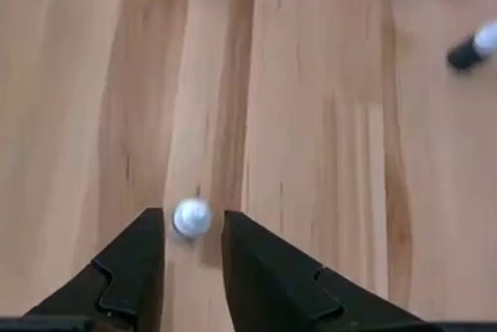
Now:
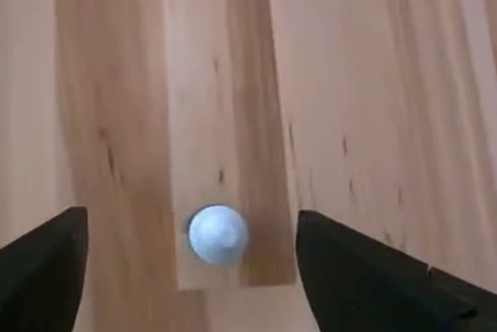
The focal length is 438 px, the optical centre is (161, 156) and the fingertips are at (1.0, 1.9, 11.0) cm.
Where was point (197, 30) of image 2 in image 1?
[199, 95]
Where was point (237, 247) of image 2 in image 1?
[201, 236]
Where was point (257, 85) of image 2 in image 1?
[231, 139]
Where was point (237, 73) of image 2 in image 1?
[219, 129]
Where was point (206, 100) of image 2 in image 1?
[197, 141]
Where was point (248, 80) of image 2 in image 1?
[226, 134]
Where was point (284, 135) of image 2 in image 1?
[244, 174]
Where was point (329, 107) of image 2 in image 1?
[275, 162]
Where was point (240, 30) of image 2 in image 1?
[226, 101]
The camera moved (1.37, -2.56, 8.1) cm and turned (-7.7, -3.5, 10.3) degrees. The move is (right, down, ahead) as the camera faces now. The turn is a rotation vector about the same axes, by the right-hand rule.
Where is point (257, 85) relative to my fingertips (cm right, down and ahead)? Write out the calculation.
In image 1: (231, 139)
Lens distortion: small
Without the rotation = (231, 139) rotated by (7.7, 3.5, -10.3) degrees = (250, 64)
Disparity in y = 64 - 85 = -21 px
Pixels from centre = 64 - 156 = -92 px
Depth = (focal length * move down - pixels from centre * move ahead) / disparity = (438 * (-2.56) - (-92) * 8.1) / (-21) = (-1121.28 - (-745.2)) / (-21) = -376.08 / (-21) = 17.9 cm
Right of the camera = (x - centre x) * depth / focal length = (257 - 161) * 17.9 / 438 = 3.9 cm
Down from the camera = (y - centre y) * depth / focal length = (85 - 156) * 17.9 / 438 = -2.9 cm
From the fingertips = (right, down, depth) - fingertips = (3.9, -2.9, 17.9) - (1.0, 1.9, 11.0) = (2.9, -4.8, 6.9) cm
Between the fingers? no
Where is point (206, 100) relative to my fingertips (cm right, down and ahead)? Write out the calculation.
In image 1: (197, 141)
Lens distortion: small
Without the rotation = (197, 141) rotated by (7.7, 3.5, -10.3) degrees = (216, 73)
Disparity in y = 73 - 100 = -27 px
Pixels from centre = 73 - 156 = -83 px
Depth = (focal length * move down - pixels from centre * move ahead) / disparity = (438 * (-2.56) - (-83) * 8.1) / (-27) = (-1121.28 - (-672.3)) / (-27) = -448.98 / (-27) = 16.6 cm
Right of the camera = (x - centre x) * depth / focal length = (206 - 161) * 16.6 / 438 = 1.7 cm
Down from the camera = (y - centre y) * depth / focal length = (100 - 156) * 16.6 / 438 = -2.1 cm
From the fingertips = (right, down, depth) - fingertips = (1.7, -2.1, 16.6) - (1.0, 1.9, 11.0) = (0.7, -4.0, 5.6) cm
Between the fingers? no
